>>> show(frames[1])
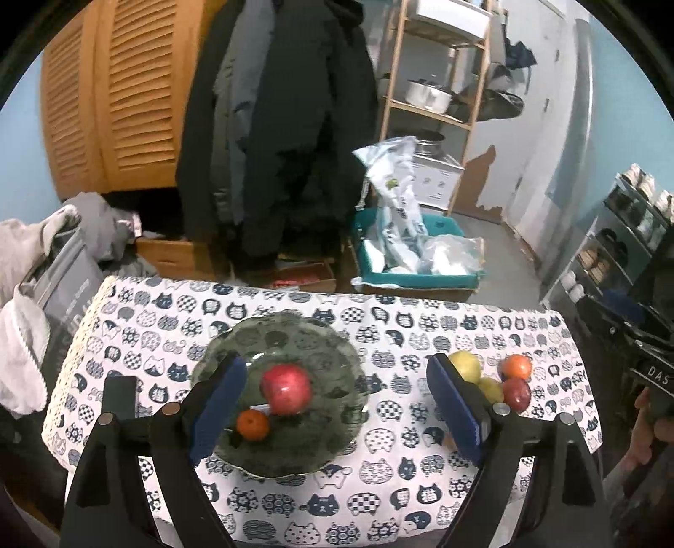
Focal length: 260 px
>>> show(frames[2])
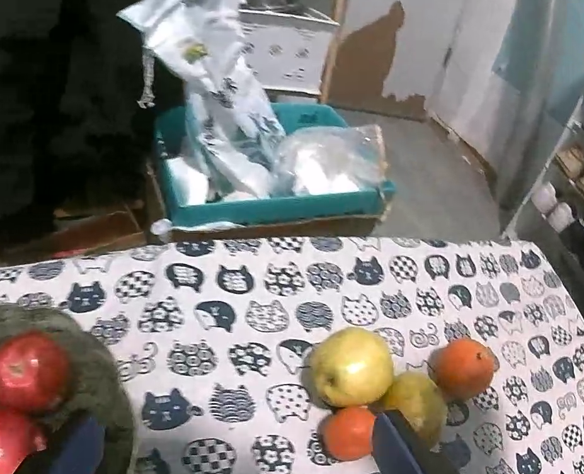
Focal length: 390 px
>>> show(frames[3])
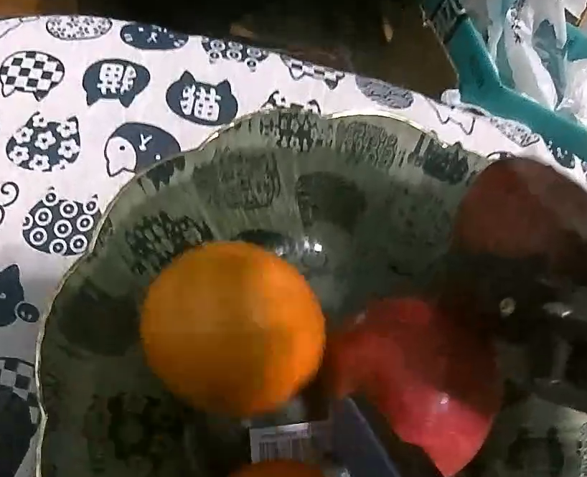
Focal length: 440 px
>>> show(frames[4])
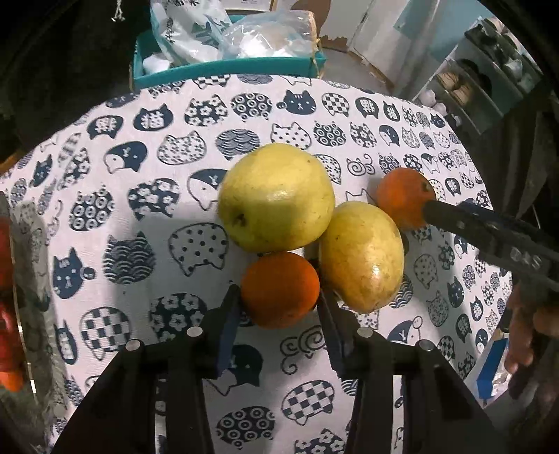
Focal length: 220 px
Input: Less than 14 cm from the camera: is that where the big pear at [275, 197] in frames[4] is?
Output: Yep.
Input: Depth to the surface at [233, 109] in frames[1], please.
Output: I'd estimate 41.5 cm.
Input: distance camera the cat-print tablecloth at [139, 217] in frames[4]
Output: 12.8 cm from the camera.
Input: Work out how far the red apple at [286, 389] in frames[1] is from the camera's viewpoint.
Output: Roughly 29.5 cm from the viewpoint.
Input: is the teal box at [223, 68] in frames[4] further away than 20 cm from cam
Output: Yep.
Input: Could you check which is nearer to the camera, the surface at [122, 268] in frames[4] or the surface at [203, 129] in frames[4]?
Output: The surface at [122, 268] in frames[4].
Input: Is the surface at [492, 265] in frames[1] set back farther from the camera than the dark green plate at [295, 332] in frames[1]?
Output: Yep.
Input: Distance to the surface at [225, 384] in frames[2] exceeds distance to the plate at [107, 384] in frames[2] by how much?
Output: The surface at [225, 384] in frames[2] is farther by 4.7 cm.
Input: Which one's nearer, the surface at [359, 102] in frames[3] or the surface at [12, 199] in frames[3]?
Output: The surface at [12, 199] in frames[3].
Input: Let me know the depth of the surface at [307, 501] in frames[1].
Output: It's roughly 24.1 cm from the lens.
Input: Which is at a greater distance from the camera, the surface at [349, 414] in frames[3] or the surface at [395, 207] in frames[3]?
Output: The more distant is the surface at [395, 207] in frames[3].
